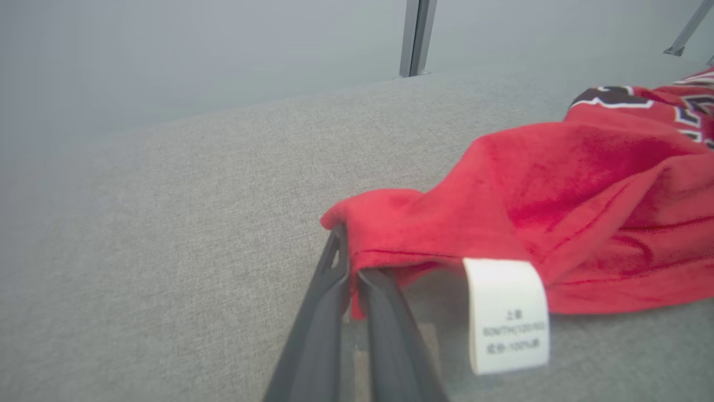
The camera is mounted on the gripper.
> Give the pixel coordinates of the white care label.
(505, 315)
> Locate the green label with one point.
The camera can't see the green label from here.
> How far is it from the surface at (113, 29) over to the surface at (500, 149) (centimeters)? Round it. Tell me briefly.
Roughly 57cm in a straight line.
